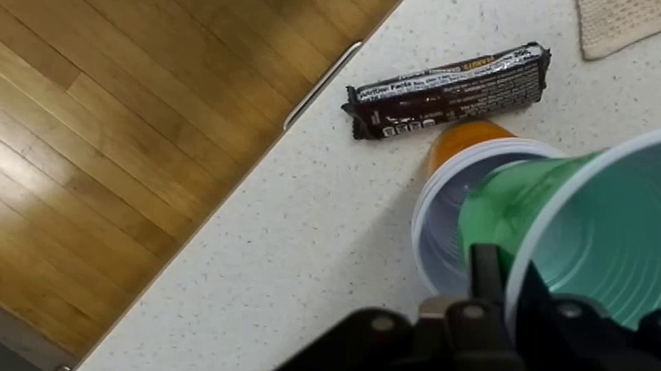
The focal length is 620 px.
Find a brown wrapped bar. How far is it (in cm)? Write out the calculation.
Pixel: (448, 94)
Opposite edges: (351, 117), (547, 70)
Apparent size = √((547 − 351)² + (117 − 70)²) = 202 px
Real size ≈ 12.2 cm
Distance from the camera = focal length × real size ÷ apparent size = 620 × 12.2 ÷ 202 = 37.4 cm
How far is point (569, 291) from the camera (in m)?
0.276
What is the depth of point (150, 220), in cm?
129.2
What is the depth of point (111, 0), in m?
1.127
